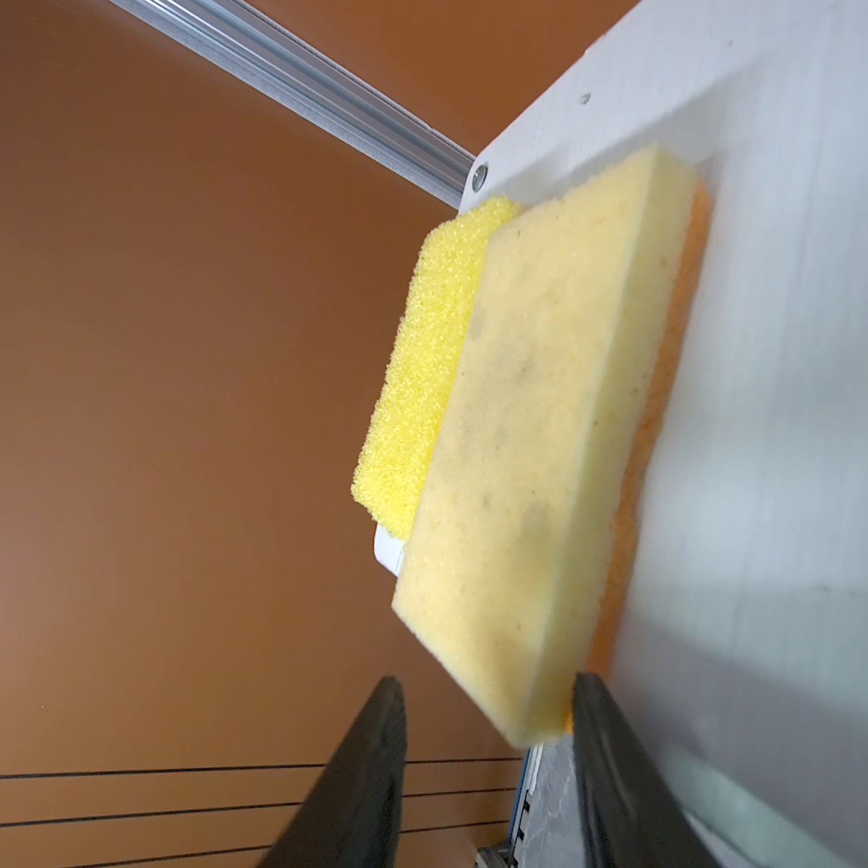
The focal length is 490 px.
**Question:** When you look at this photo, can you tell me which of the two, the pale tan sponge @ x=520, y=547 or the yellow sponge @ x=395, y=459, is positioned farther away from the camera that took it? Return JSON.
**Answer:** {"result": "yellow sponge"}

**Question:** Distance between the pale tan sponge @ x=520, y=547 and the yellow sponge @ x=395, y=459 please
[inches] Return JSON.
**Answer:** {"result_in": 3.6}

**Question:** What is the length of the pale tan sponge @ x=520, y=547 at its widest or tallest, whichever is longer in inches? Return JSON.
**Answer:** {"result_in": 4.7}

